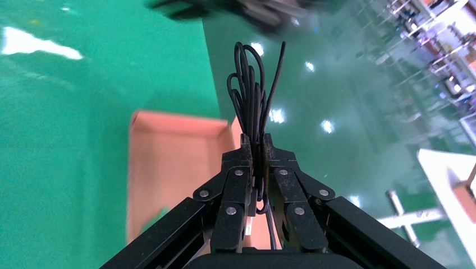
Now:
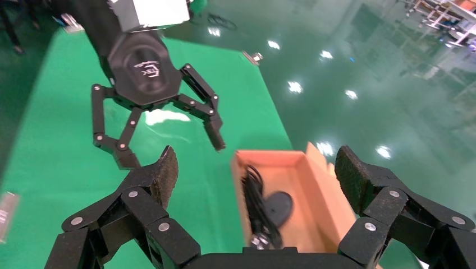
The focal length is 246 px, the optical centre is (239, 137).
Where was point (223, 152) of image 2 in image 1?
[121, 110]
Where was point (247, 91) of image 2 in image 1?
[177, 35]
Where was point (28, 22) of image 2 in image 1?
out of view
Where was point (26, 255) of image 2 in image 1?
out of view
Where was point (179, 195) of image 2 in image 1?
[36, 163]
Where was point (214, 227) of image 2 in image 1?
[83, 211]
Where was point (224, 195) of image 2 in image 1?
[109, 168]
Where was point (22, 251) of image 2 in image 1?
out of view
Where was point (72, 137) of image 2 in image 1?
out of view
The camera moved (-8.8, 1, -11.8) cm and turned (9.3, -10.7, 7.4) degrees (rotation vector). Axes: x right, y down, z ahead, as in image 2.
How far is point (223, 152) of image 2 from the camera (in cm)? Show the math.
In image 1: (121, 110)
Lens distortion: small
Corrected for the turn = (121, 110) rotated by (-9.3, 10.7, -7.4) degrees = (174, 162)
Disparity in x = 174 - 223 = -49 px
Pixels from centre = 174 - 239 = -65 px
Depth = (focal length * move right - pixels from centre * move ahead) / disparity = (246 * (-8.8) - (-65) * (-11.8)) / (-49) = (-2164.8 - 767) / (-49) = -2931.8 / (-49) = 59.8 cm
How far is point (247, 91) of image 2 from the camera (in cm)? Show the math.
In image 1: (177, 35)
Lens distortion: small
Corrected for the turn = (177, 35) rotated by (-9.3, 10.7, -7.4) degrees = (217, 87)
Disparity in x = 217 - 247 = -30 px
Pixels from centre = 217 - 239 = -22 px
Depth = (focal length * move right - pixels from centre * move ahead) / disparity = (246 * (-8.8) - (-22) * (-11.8)) / (-30) = (-2164.8 - 259.6) / (-30) = -2424.4 / (-30) = 80.8 cm
